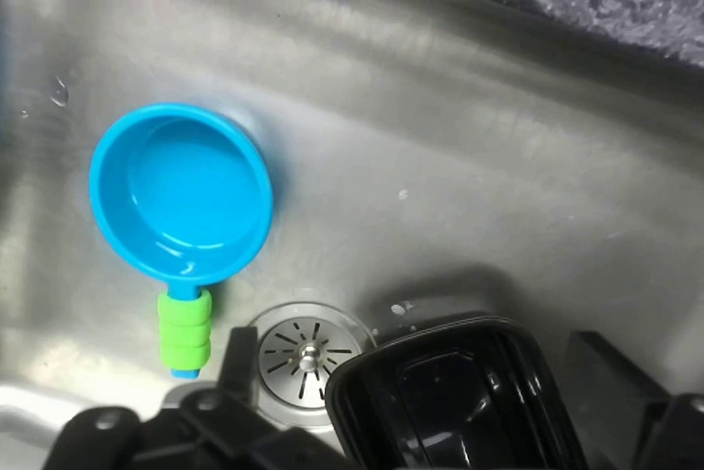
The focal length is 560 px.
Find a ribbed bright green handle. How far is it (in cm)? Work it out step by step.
Location: (185, 330)
Edge pixels: (158, 330), (210, 330)
Size in the image = 210 − 158 = 52 px
Actual size ≈ 3.6 cm
Distance = focal length × actual size ÷ size in the image = 560 × 3.6 ÷ 52 = 38.8 cm
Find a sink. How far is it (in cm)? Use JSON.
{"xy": [481, 154], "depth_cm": 36.6}
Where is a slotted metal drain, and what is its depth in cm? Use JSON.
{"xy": [285, 344], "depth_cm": 44.9}
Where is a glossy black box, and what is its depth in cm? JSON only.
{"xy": [465, 393], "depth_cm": 42.7}
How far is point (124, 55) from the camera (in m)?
0.367
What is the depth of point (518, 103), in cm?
35.0
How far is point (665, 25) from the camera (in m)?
0.299
